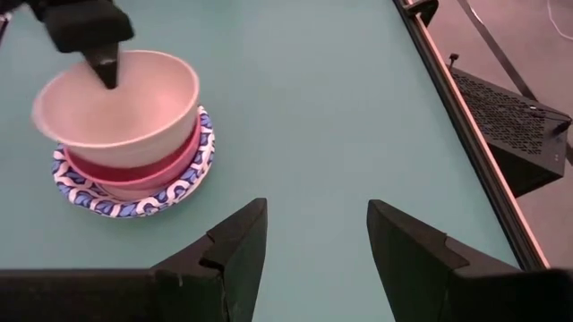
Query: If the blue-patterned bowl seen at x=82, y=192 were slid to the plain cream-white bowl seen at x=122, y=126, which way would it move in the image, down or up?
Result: up
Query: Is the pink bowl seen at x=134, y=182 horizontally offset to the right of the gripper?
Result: no
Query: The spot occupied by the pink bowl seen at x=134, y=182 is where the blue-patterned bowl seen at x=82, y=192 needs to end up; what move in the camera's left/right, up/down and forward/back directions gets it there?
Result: right by 7.4 centimetres, up by 1.3 centimetres, back by 2.7 centimetres
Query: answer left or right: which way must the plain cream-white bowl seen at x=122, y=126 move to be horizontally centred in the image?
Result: right
